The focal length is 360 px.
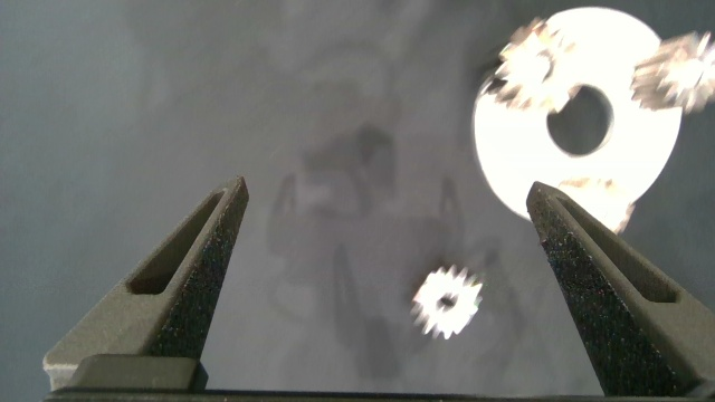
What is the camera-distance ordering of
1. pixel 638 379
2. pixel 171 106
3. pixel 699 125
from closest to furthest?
pixel 638 379, pixel 171 106, pixel 699 125

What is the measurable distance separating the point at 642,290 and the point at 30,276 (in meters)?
0.332

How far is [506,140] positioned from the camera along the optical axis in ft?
0.806

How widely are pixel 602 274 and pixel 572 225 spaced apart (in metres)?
0.018

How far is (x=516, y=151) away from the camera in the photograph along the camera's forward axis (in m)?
0.247

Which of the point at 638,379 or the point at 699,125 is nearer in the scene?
the point at 638,379

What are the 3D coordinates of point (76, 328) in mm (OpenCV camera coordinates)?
(-52, 24, 67)

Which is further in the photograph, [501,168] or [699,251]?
[699,251]

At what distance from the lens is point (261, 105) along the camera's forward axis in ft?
0.773

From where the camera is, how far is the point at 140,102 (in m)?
0.231

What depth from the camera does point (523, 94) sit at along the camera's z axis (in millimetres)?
236

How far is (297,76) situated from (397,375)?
227mm

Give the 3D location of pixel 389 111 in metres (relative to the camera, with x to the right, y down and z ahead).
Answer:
(0.021, -0.059, 0.241)

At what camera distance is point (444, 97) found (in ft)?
0.793

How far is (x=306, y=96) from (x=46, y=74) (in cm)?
16.3

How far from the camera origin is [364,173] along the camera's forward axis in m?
0.247

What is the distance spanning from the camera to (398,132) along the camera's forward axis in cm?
24.4
